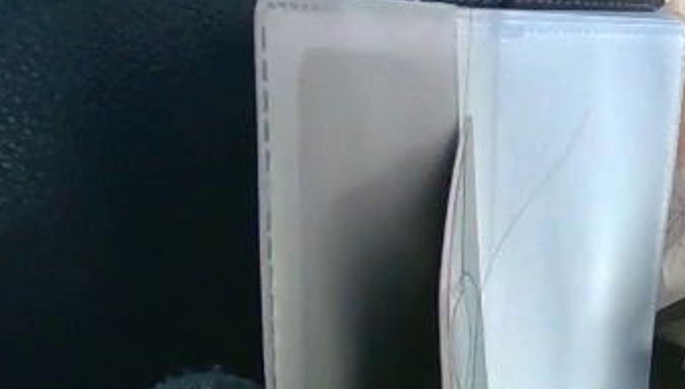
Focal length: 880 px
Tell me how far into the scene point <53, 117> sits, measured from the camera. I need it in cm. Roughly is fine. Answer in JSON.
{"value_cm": 7}

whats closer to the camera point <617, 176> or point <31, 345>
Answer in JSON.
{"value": "point <31, 345>"}

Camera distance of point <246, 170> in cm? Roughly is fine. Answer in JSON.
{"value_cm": 9}

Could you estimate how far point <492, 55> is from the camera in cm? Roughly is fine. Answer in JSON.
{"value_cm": 12}

